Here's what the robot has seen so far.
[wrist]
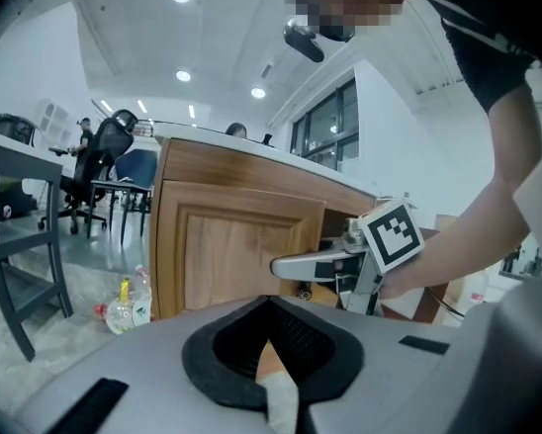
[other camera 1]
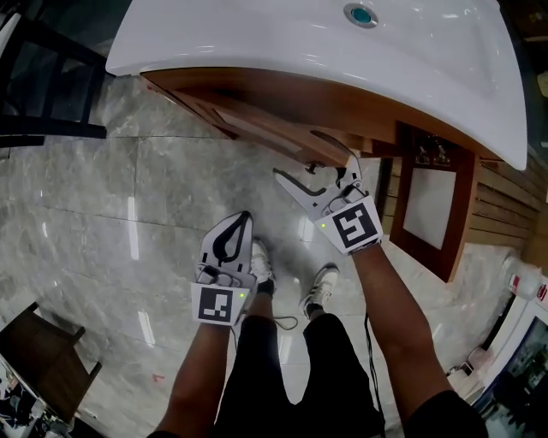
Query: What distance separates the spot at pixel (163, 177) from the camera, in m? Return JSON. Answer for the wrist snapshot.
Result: {"value_m": 0.21}
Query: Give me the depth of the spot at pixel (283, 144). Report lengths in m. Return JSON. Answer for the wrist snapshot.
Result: {"value_m": 5.77}
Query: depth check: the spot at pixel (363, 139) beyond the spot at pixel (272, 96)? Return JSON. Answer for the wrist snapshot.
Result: {"value": false}
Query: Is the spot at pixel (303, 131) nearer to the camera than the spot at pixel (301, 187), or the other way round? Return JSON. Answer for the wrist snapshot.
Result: {"value": "spot at pixel (301, 187)"}
